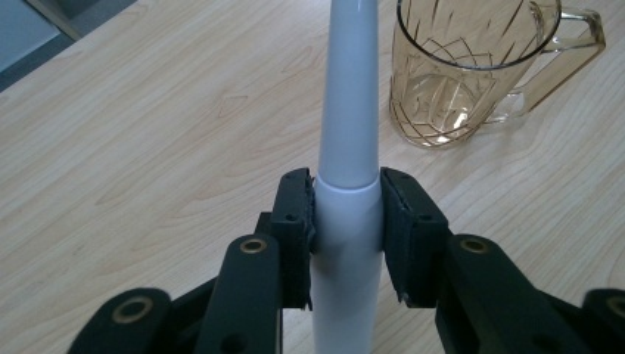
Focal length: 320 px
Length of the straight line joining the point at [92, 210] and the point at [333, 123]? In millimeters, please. 269 mm
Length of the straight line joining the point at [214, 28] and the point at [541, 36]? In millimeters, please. 273 mm
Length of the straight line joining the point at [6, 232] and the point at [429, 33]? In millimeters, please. 377 mm
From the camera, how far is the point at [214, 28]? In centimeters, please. 31.5 cm
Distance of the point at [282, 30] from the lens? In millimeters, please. 302 mm
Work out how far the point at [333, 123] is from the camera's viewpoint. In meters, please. 0.085 m
